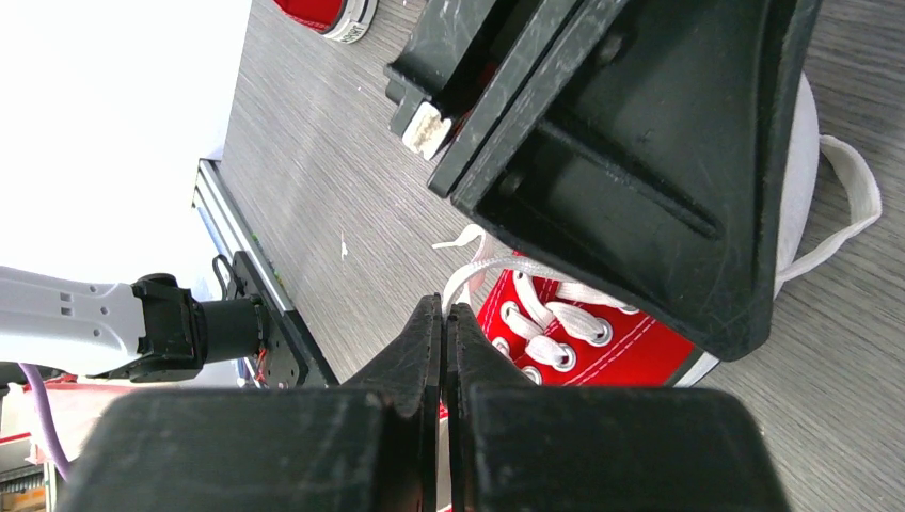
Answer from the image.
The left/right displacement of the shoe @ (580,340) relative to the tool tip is 48 millimetres right.
